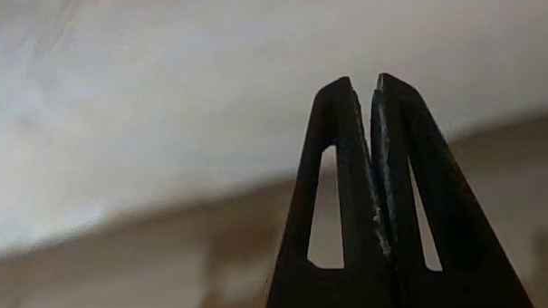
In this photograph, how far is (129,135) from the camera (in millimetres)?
696

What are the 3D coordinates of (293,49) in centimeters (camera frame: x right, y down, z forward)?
(2.0, -11.3, 61.8)

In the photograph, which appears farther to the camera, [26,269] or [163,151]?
[26,269]

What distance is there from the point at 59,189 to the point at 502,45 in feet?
1.890

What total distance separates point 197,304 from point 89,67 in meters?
0.583

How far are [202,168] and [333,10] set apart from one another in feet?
0.892

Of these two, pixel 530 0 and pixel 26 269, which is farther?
pixel 26 269

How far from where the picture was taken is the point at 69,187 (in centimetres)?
77.9

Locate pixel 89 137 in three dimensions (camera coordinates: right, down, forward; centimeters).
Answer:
(-21.5, -2.1, 69.7)

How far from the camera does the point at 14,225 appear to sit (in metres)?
0.832

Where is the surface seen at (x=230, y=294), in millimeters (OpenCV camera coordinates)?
(-79, 256, 1087)

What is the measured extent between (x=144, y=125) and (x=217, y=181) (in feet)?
0.430

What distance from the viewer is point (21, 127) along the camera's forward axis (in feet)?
2.255

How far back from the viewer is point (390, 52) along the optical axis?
616 mm

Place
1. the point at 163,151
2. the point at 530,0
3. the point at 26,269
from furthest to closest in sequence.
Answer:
the point at 26,269 → the point at 163,151 → the point at 530,0

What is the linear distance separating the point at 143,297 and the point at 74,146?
20.42 inches

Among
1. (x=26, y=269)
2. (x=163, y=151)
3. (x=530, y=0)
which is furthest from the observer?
(x=26, y=269)

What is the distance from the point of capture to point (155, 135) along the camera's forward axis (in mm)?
696

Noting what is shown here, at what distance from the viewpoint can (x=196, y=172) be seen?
75.5 centimetres

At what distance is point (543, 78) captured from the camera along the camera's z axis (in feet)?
2.132

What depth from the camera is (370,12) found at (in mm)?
594

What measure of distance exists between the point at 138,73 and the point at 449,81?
35.0 centimetres
